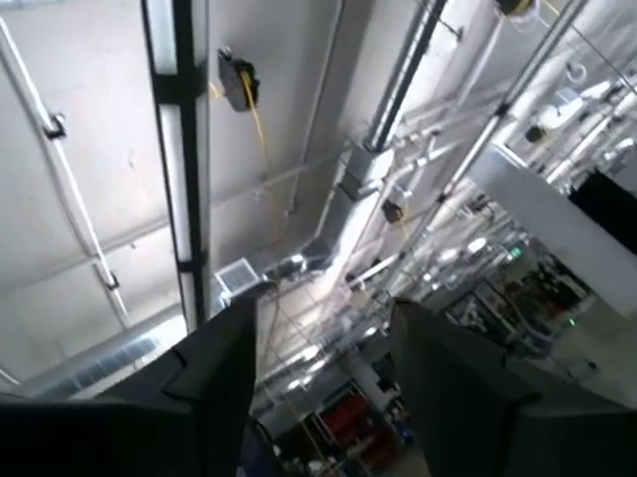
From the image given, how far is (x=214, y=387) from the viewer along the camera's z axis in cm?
6.4

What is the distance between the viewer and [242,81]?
2385mm

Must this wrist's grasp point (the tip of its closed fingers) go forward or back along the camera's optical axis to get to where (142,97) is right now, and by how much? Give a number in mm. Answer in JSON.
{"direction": "forward", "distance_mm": 2242}

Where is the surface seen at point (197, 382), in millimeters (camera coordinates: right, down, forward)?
(-18, 21, 62)

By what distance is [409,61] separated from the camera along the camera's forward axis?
3.167 m

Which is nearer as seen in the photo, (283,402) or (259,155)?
(259,155)

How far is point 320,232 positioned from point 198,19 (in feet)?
11.779

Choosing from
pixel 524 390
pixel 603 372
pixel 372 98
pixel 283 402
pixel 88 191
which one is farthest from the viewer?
pixel 283 402

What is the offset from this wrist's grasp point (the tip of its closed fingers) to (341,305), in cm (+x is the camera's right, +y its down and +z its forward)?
(30.7, 92.1, 596.0)

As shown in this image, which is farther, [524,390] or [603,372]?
[603,372]

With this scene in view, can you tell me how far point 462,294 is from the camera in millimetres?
7154

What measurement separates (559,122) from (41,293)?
577.6cm

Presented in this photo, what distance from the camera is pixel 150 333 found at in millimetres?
3720

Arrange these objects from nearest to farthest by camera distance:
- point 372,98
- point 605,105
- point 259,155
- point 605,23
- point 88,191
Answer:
point 88,191 < point 259,155 < point 372,98 < point 605,23 < point 605,105

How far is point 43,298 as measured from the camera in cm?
292.9

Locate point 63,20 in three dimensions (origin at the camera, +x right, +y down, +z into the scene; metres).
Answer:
(-1.132, -0.968, 1.806)

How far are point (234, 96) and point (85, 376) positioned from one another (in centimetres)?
270.6

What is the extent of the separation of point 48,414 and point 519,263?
7.478m

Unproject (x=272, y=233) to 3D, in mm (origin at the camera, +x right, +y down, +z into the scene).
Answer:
(-460, -45, 4211)

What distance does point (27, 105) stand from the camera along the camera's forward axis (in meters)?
1.947

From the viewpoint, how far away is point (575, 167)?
633.8 centimetres

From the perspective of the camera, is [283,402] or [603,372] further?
[283,402]

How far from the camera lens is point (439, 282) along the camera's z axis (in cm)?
702.2

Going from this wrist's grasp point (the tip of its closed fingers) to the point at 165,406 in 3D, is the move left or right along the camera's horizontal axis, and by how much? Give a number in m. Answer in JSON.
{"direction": "left", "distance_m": 0.021}

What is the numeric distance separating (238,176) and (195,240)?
47.23 inches

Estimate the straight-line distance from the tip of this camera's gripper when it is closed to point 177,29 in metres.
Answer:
1.388

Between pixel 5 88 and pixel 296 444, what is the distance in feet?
20.778
